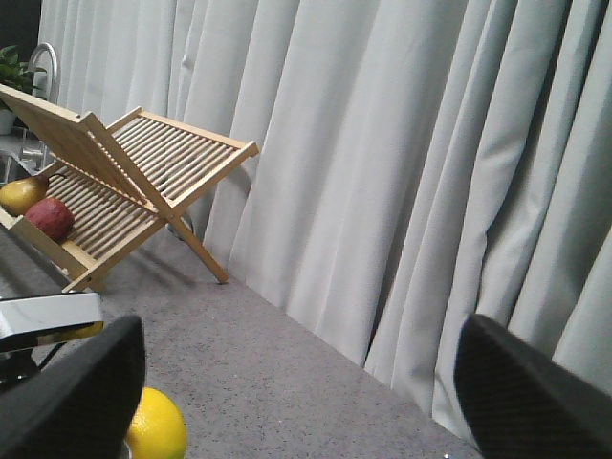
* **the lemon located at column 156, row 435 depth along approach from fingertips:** 18 cm
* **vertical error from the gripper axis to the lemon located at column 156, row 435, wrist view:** Down: 21 cm
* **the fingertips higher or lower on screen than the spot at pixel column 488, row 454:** Higher
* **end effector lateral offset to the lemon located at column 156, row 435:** Left: 11 cm
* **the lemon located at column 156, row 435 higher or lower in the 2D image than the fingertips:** Lower
